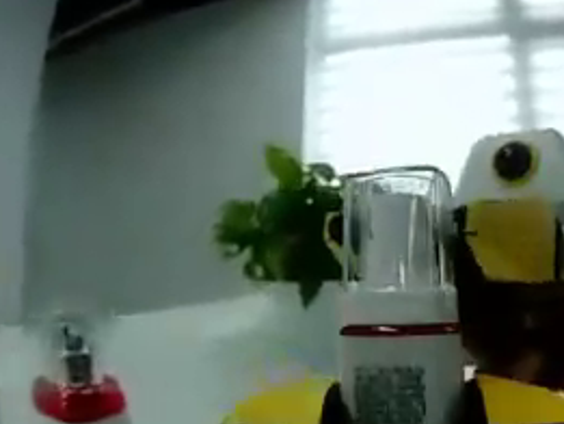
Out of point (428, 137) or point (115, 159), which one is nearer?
point (428, 137)

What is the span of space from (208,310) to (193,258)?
1396 millimetres

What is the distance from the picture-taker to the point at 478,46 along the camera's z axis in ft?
6.975

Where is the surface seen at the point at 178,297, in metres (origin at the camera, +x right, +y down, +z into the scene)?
(-0.642, 0.513, 2.709)

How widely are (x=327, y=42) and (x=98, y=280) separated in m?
2.197

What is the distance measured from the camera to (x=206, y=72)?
280.8 cm

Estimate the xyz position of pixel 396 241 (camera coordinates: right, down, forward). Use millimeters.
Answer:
(26, 7, 103)

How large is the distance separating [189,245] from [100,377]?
8.439ft

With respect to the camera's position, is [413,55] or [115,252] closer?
[413,55]

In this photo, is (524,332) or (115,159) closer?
(524,332)

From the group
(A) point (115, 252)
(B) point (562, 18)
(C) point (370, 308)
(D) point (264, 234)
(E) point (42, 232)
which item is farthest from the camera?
(E) point (42, 232)

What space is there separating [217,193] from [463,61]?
5.095ft

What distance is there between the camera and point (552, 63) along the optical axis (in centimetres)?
194.2

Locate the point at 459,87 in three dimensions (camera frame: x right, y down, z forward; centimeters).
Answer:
(89.5, -63.9, 216.2)

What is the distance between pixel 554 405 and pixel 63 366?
175 millimetres

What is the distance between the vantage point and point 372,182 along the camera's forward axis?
0.110 metres

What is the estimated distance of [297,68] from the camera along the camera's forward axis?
8.275ft

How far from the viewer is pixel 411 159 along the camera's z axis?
224.9 centimetres

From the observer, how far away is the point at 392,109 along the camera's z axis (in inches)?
91.20

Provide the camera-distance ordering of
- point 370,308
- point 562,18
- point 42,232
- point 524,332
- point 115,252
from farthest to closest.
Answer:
point 42,232 > point 115,252 > point 562,18 > point 524,332 > point 370,308

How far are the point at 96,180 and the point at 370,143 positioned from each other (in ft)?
6.548

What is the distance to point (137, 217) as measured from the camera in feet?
9.567

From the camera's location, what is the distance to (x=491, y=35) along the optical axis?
82.44 inches
